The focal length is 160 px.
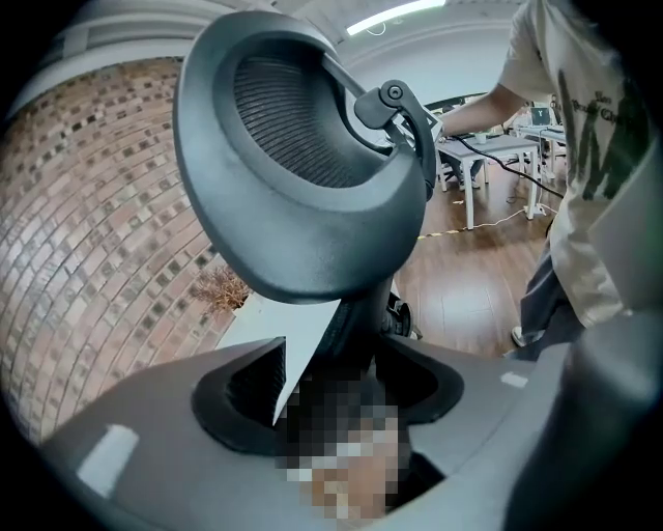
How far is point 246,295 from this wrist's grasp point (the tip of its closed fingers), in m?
0.548

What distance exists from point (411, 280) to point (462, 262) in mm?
463

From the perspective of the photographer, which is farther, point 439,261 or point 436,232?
point 436,232

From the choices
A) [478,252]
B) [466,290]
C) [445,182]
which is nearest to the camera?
[466,290]

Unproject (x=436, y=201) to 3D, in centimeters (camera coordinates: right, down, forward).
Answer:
(147.7, -87.2, 189.3)

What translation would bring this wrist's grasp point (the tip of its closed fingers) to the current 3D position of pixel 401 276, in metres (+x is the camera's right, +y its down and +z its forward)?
(0.619, 0.068, 1.239)

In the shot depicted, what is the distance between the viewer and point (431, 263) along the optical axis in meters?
1.269

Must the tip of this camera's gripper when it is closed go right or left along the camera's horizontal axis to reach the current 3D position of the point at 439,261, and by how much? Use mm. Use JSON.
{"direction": "right", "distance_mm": 948}

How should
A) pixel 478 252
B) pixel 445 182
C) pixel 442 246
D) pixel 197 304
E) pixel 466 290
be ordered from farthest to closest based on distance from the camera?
pixel 445 182, pixel 442 246, pixel 478 252, pixel 466 290, pixel 197 304

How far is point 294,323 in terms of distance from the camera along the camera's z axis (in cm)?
47.7

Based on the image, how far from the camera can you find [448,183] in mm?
2102

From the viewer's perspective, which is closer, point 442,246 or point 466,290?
point 466,290

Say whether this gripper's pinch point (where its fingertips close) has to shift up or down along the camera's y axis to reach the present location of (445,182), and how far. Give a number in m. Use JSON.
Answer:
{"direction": "up", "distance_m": 1.441}

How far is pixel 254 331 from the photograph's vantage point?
20.63 inches

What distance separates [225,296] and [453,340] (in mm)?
1231

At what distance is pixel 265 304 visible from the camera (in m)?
0.622

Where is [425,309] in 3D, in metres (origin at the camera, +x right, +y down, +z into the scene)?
(0.677, 0.340, 1.018)

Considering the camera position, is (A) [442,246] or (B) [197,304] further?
(A) [442,246]

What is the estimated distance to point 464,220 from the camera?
1.378 meters

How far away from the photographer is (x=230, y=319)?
619 mm

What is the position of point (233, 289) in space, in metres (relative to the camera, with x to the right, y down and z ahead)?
(-0.349, 0.095, 0.495)

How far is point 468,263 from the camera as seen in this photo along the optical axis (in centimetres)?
104.0

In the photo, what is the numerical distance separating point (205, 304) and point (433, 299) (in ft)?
4.551

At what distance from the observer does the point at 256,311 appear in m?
0.584

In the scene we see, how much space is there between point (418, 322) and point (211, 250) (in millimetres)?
1296

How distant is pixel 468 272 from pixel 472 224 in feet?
1.937

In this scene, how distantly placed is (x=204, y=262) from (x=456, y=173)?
2839 mm
